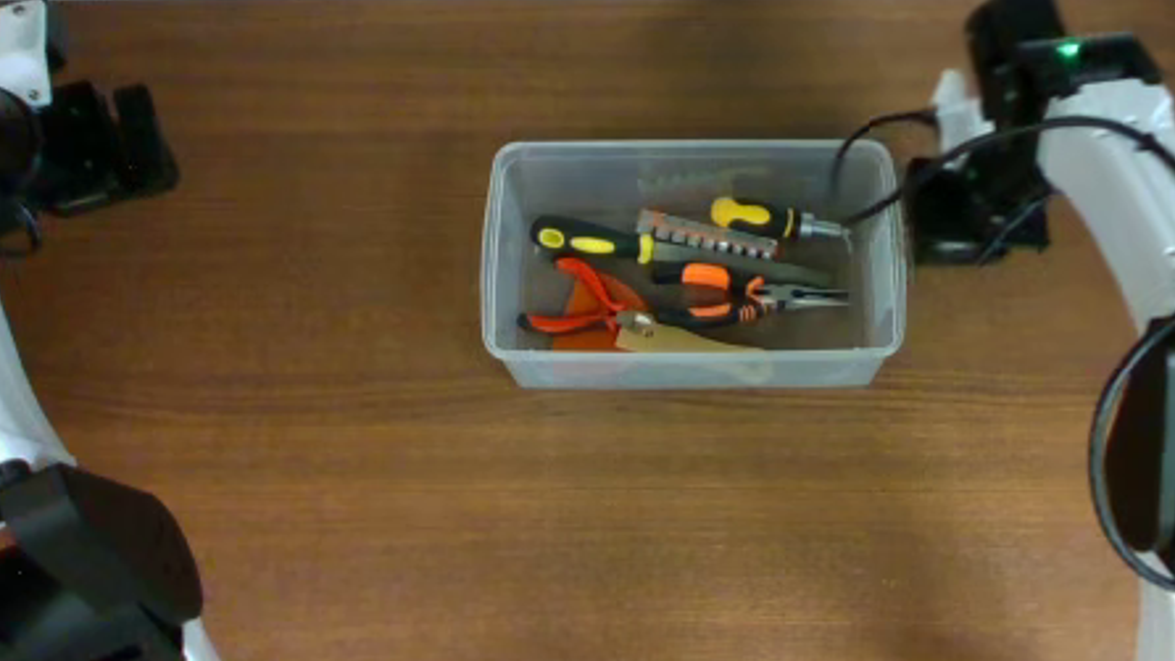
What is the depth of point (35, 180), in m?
0.66
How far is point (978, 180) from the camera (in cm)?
80.6
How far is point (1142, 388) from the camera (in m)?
0.57
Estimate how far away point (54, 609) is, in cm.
50.4
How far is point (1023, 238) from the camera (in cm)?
85.5
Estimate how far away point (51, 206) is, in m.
0.68
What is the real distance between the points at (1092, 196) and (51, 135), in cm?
57.5
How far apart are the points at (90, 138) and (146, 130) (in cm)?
3.1
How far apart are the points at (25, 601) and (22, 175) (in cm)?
25.6
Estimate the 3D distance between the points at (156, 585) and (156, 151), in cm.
30.4
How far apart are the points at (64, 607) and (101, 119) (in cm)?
30.5
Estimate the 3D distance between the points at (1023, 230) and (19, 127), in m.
0.63
